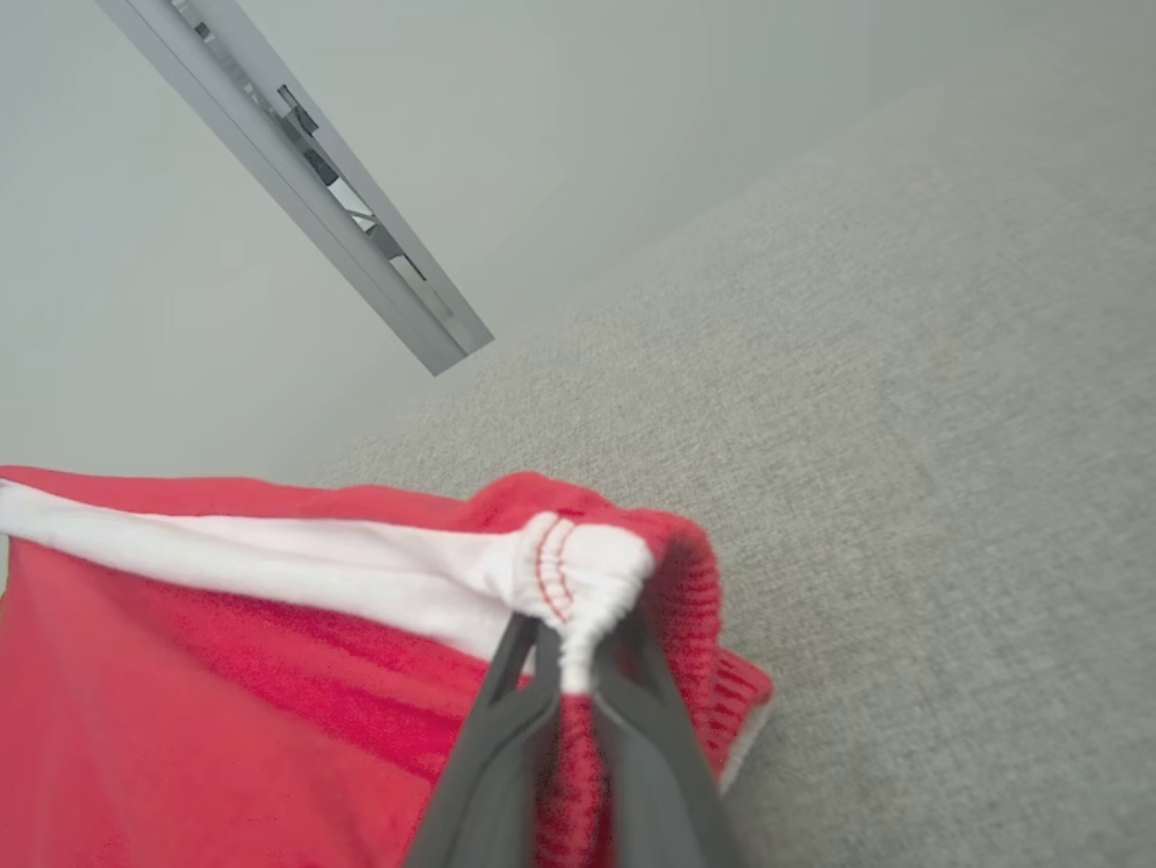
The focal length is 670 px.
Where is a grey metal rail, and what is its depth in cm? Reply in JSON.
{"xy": [310, 176], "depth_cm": 54.2}
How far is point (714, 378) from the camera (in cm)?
19.1
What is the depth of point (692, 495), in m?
0.16
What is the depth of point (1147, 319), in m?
0.12
